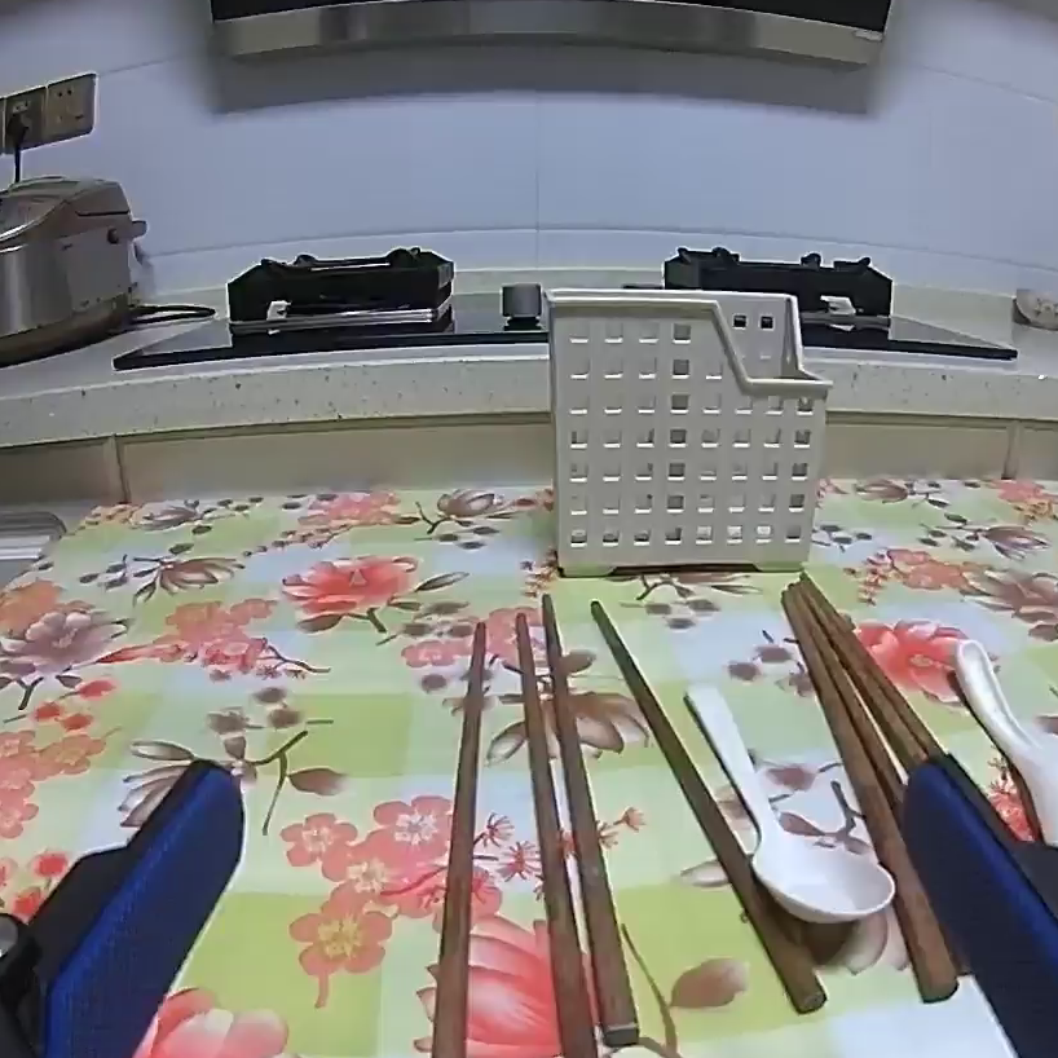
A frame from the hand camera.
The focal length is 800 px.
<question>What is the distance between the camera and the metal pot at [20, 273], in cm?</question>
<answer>68.2</answer>
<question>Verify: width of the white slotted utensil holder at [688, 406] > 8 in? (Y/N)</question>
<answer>N</answer>
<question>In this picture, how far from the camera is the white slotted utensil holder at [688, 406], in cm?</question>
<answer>39.9</answer>
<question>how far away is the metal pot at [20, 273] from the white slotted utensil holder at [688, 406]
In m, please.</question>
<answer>0.757</answer>
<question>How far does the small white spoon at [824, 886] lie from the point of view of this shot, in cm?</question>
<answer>20.4</answer>
